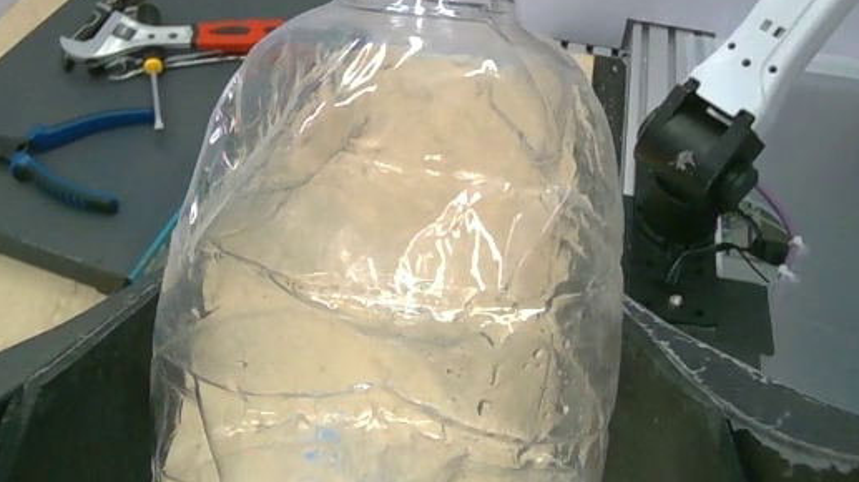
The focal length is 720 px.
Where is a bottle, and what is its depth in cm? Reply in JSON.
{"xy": [389, 333], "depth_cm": 8.5}
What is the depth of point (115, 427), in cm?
10.6
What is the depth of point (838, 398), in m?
0.53
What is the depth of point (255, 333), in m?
0.09
